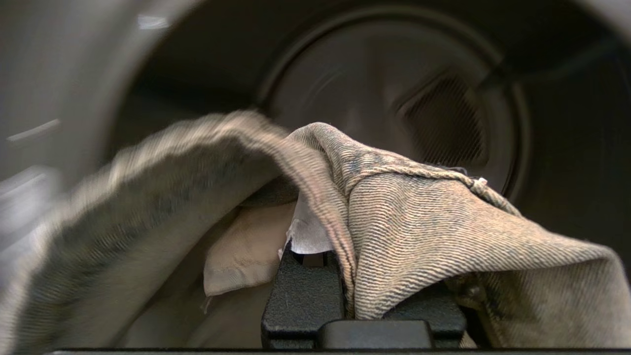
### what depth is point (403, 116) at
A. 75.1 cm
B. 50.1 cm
A.

